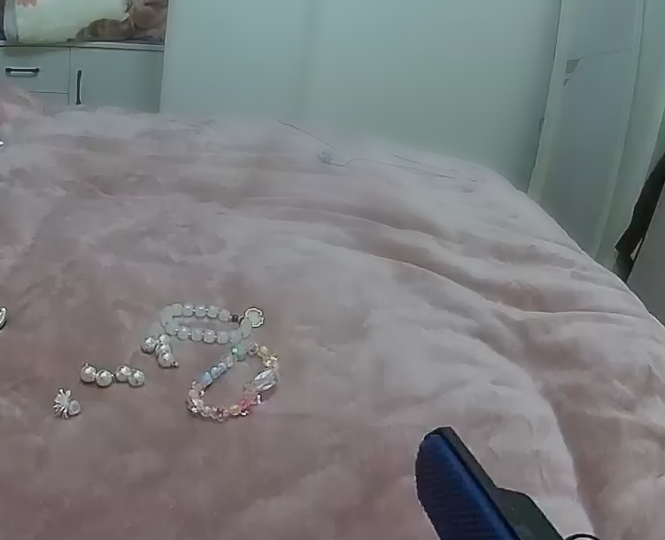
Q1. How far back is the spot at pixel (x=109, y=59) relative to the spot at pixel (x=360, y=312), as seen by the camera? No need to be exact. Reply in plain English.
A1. 45 inches.

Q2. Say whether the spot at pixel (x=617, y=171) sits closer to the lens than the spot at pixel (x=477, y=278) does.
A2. no

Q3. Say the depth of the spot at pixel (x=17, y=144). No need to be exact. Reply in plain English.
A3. Looks like 26 inches.

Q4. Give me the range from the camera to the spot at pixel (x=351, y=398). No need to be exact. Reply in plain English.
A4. I'd say 15 inches.

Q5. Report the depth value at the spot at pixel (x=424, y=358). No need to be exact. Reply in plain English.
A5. It's about 18 inches away.

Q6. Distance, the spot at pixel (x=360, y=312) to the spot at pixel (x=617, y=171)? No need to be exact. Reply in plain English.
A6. My estimate is 67 inches.

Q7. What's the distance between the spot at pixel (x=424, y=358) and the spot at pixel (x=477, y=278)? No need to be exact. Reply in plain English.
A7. Around 7 inches.

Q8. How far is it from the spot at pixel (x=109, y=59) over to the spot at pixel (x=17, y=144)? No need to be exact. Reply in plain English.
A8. Roughly 45 inches in a straight line.

